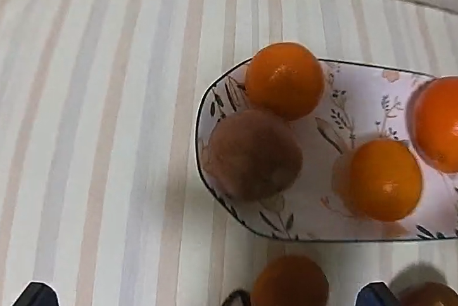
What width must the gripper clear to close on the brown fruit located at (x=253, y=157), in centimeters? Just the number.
6.3
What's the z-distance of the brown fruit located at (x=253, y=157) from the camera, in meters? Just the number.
0.248
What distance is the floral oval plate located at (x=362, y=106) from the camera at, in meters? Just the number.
0.327
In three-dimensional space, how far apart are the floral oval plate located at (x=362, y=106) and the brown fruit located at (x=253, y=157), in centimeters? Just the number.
14.5
